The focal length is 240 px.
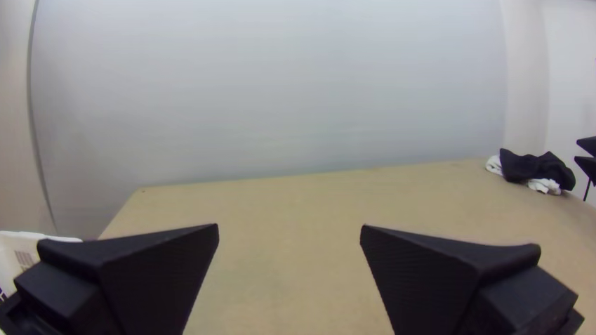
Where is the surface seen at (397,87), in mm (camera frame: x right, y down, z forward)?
(293, -234, 641)

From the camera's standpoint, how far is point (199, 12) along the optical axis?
44.5cm

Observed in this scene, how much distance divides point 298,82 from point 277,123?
0.376ft

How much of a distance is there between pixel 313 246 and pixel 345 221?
0.249 ft

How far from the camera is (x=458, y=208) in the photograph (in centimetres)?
35.8

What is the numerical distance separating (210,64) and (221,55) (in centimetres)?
3.3

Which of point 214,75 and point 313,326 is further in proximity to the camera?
point 214,75

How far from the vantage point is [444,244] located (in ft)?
0.208

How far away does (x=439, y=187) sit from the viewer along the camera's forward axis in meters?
0.443

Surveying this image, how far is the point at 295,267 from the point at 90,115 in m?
0.602

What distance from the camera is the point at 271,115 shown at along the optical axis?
573mm

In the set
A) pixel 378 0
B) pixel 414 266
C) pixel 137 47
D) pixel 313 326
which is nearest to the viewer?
pixel 414 266

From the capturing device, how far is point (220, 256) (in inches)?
10.29

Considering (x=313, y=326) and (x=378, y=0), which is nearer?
(x=313, y=326)

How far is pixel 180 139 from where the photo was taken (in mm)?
527

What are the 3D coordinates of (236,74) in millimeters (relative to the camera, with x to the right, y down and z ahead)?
(-141, -214, 518)

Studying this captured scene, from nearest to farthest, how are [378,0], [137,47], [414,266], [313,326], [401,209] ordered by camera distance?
[414,266] < [313,326] < [401,209] < [137,47] < [378,0]

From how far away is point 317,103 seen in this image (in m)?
0.594

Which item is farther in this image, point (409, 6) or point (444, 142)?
point (444, 142)

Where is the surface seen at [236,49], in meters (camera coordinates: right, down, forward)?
(-0.138, -0.272, 0.499)

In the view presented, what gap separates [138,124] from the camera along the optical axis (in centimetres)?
48.4

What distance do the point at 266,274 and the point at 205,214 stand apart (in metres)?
0.161

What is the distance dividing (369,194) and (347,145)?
0.845ft
